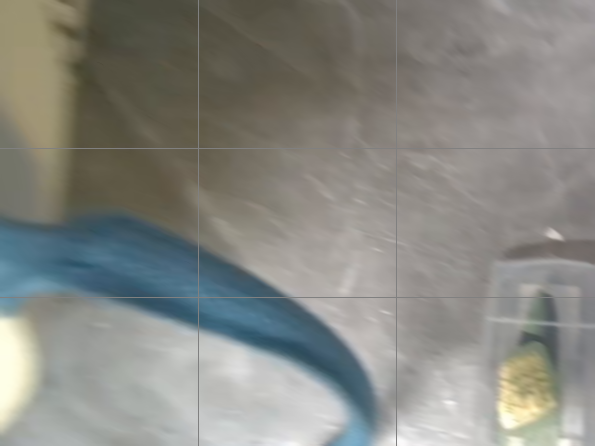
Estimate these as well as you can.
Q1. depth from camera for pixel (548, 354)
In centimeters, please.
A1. 17.4

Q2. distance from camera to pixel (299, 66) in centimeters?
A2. 23.9

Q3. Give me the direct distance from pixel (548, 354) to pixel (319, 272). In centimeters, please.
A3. 10.2

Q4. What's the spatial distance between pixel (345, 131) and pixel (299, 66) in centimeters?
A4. 3.4

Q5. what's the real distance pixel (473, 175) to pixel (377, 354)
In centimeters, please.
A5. 7.9

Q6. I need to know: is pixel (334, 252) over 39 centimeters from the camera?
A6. No.

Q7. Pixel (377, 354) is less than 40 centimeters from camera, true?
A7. Yes.

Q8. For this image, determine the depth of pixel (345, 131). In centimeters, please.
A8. 22.6

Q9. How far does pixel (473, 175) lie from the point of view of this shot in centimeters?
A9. 19.7

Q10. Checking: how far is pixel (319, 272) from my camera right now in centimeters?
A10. 22.4

